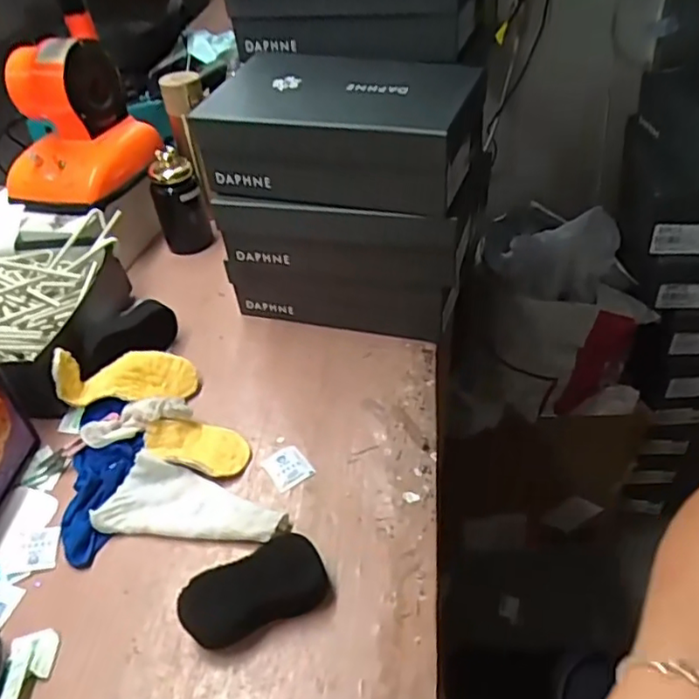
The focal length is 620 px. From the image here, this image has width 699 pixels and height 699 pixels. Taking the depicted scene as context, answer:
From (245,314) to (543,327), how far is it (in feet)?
1.521

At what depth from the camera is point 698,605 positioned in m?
0.284

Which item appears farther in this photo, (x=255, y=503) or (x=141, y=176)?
(x=141, y=176)

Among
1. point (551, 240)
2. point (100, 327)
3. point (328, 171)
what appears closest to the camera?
point (328, 171)

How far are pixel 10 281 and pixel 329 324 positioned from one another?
1.371ft

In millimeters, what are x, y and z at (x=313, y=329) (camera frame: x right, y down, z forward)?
(-49, -27, 835)

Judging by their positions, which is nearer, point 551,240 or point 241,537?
point 241,537

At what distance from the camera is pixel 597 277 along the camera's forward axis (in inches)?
38.01

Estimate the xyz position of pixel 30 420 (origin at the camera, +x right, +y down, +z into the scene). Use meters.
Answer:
(-0.383, 0.085, 0.743)

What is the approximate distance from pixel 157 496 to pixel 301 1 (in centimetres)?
57.8

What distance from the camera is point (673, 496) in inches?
50.53

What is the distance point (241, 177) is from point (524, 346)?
535 millimetres

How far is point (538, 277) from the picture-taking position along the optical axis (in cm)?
96.7

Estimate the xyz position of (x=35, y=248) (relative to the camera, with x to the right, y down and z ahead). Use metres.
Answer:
(-0.453, -0.145, 0.893)

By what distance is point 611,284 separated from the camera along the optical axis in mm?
983

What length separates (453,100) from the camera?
750mm

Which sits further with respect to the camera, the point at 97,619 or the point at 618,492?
the point at 618,492

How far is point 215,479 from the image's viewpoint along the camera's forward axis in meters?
0.663

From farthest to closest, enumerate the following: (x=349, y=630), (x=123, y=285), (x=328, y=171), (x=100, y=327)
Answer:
(x=123, y=285)
(x=100, y=327)
(x=328, y=171)
(x=349, y=630)

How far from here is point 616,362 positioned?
1.046 m

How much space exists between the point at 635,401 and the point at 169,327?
0.766m

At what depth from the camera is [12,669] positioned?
1.750ft

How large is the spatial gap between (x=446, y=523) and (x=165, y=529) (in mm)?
705
